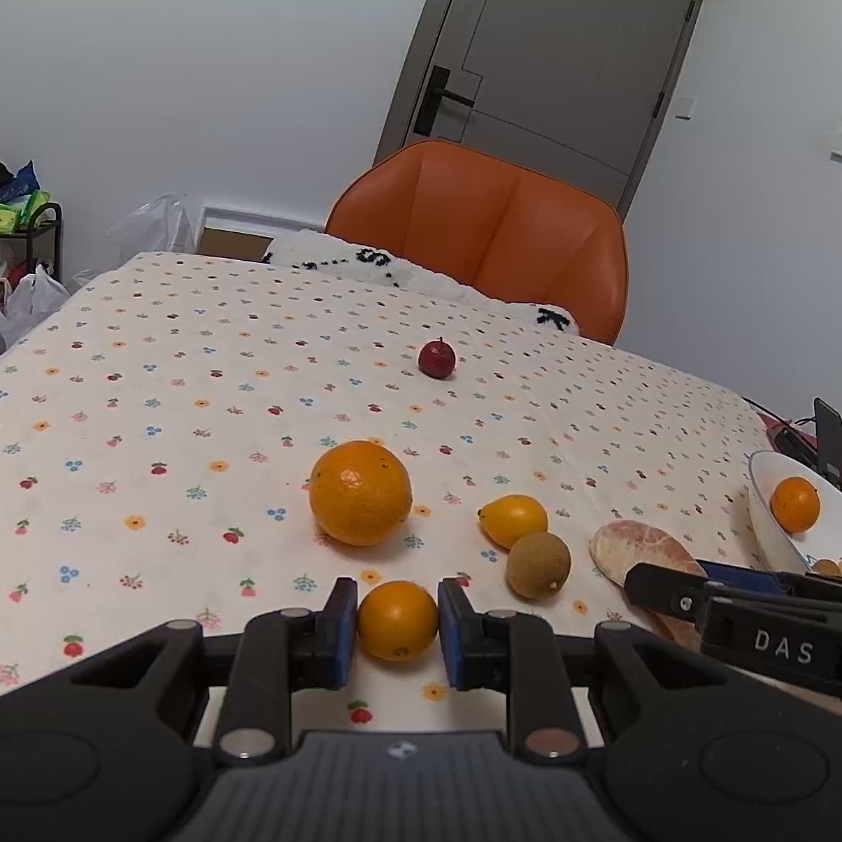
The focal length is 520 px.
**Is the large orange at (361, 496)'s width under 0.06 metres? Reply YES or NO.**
YES

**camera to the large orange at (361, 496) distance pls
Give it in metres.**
0.18 metres

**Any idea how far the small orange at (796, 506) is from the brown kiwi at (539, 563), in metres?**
0.25 metres

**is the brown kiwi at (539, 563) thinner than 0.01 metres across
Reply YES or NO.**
NO

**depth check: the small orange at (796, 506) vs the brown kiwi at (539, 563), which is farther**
the small orange

